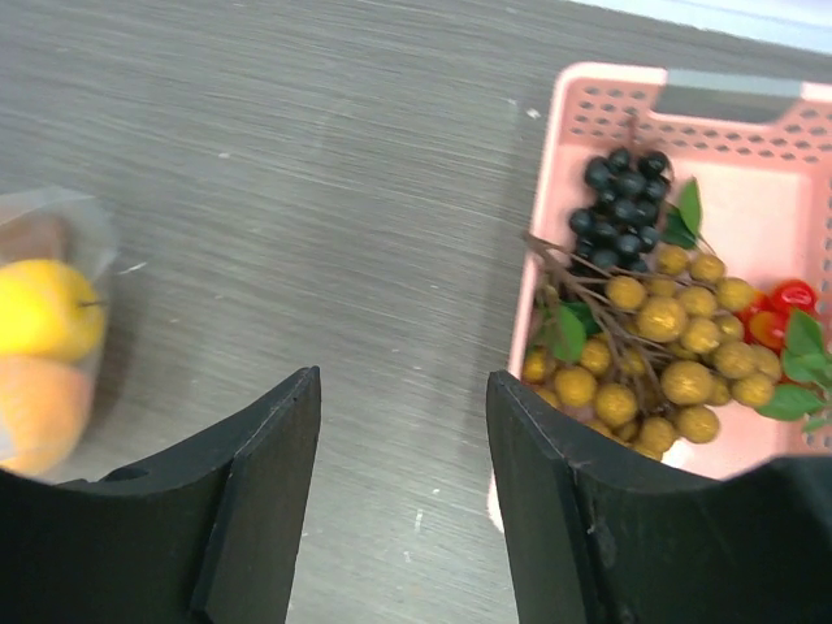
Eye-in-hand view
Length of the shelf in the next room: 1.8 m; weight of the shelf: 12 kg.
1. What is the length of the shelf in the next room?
1.8 m
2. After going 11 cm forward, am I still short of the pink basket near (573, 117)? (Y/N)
Y
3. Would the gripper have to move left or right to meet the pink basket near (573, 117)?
right
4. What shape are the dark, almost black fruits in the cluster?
Small and round
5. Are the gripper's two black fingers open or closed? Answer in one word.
Open
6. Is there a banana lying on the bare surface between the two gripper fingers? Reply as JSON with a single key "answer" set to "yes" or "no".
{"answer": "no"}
